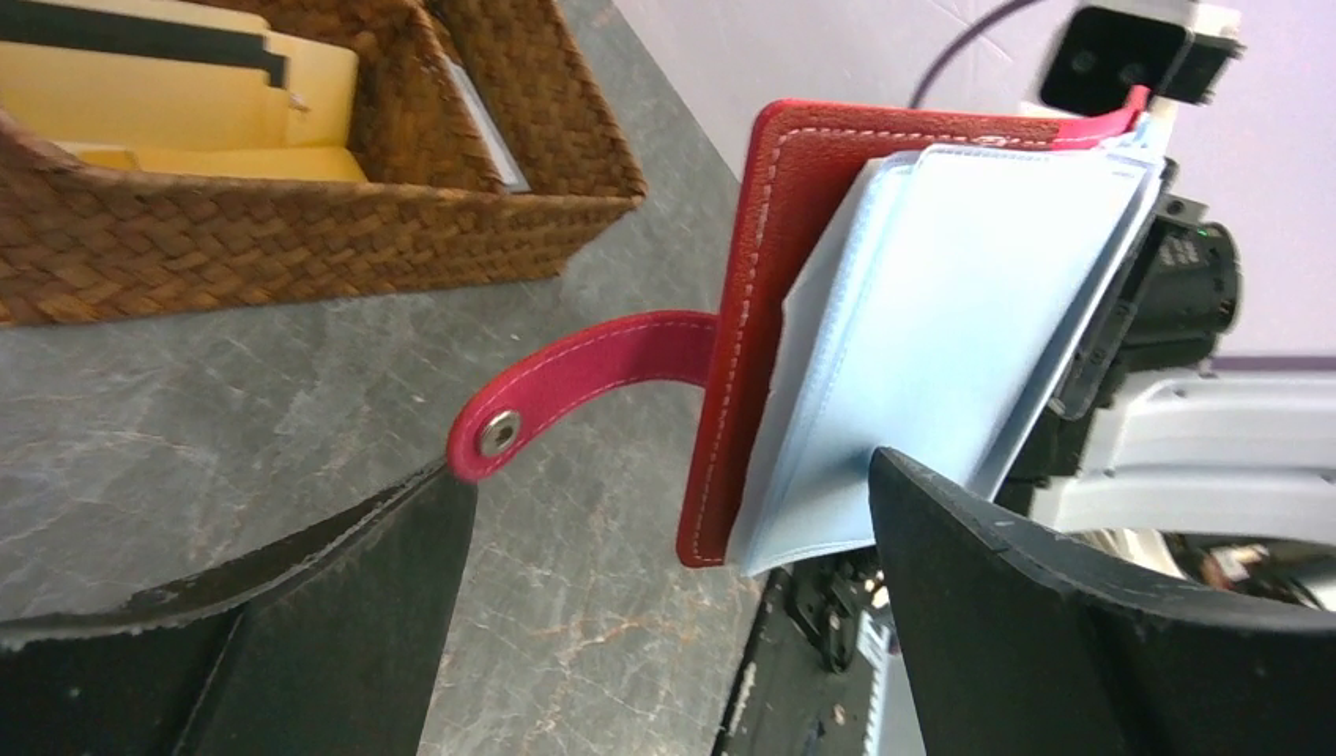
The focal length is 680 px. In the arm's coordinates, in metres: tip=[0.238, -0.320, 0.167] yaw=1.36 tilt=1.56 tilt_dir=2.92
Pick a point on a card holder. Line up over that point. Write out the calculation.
Card holder: pixel (720, 355)
Going straight down, the gripper lands at: (669, 465)
Gap right in the image ≈ -0.011 m, ignoring height (the point only appears right of the landing spot because of the viewpoint)
Gap up in the image ≈ 0.010 m
Image right, in the arm's axes = (cos(yaw), sin(yaw)) = (cos(1.36), sin(1.36)) = (0.209, 0.978)
Image up, in the arm's axes = (-sin(yaw), cos(yaw)) = (-0.978, 0.209)
Move = gap right × image right + gap up × image up = -0.011 × (0.209, 0.978) + 0.010 × (-0.978, 0.209) = (-0.012, -0.009) m
Goal = tip + move = (0.238, -0.320) + (-0.012, -0.009) = (0.226, -0.329) m
Length of the move = √((-0.012)² + (-0.009)²) = 0.015 m
Already lined up (within 0.02 m)? 0.015 < 0.02, so yes
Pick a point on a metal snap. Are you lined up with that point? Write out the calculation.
Metal snap: pixel (498, 437)
Going straight down, the gripper lands at: (669, 465)
Gap right in the image ≈ -0.038 m
Gap up in the image ≈ -0.006 m, ignoring height (the point only appears above the landing spot because of the viewpoint)
Image right, in the arm's axes = (cos(yaw), sin(yaw)) = (cos(1.36), sin(1.36)) = (0.209, 0.978)
Image up, in the arm's axes = (-sin(yaw), cos(yaw)) = (-0.978, 0.209)
Move = gap right × image right + gap up × image up = -0.038 × (0.209, 0.978) + (-0.006) × (-0.978, 0.209) = (-0.002, -0.038) m
Goal = tip + move = (0.238, -0.320) + (-0.002, -0.038) = (0.236, -0.358) m
Length of the move = √((-0.002)² + (-0.038)²) = 0.038 m
Lined up (within 0.02 m)? 0.038 ≥ 0.02, so no
